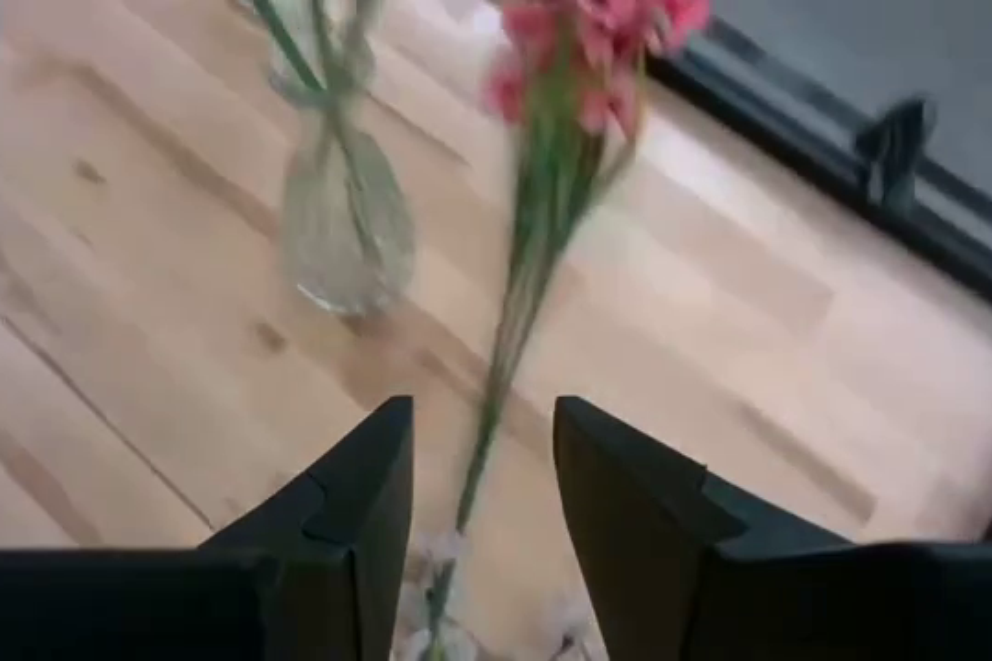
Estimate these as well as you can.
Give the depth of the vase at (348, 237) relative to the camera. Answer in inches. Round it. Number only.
13
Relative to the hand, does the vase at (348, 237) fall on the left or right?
left
